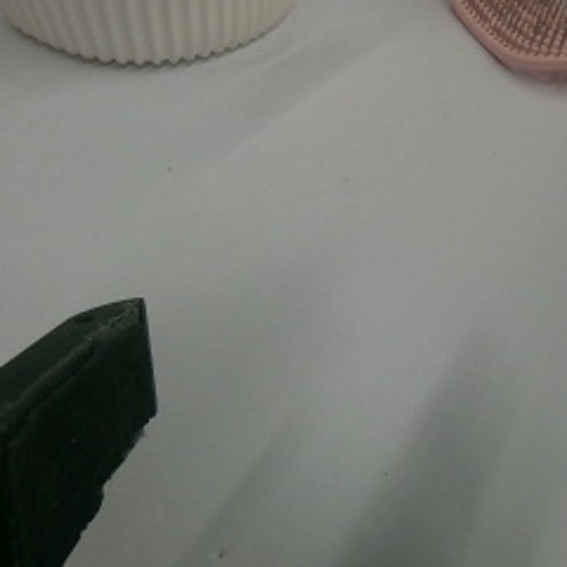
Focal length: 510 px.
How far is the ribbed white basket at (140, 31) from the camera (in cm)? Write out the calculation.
Physical size ≈ 10.2 cm
Opposite edges: (22, 31), (263, 31)
Size in pixels = 263 − 22 = 241 px
Depth = focal length × physical size ÷ size in pixels = 510 × 10.2 ÷ 241 = 21.6 cm
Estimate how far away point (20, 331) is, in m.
0.145
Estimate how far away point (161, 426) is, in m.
0.135
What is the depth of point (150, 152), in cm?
19.6
